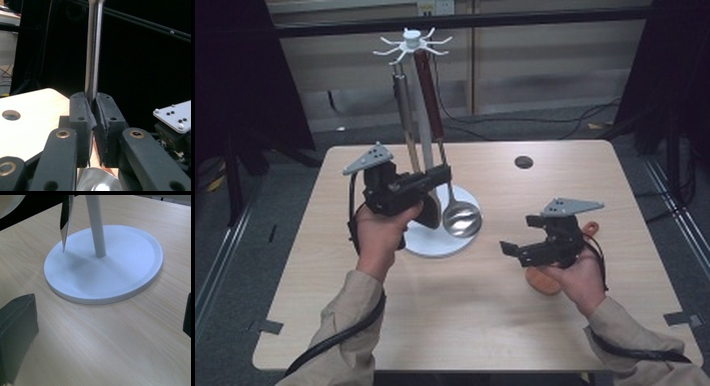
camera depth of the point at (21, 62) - 1.331 m.
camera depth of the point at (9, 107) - 0.476 m.
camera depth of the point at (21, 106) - 0.499 m.
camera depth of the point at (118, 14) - 1.134 m.
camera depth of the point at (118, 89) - 1.262 m.
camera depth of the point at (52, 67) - 1.473 m.
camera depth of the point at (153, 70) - 1.134 m.
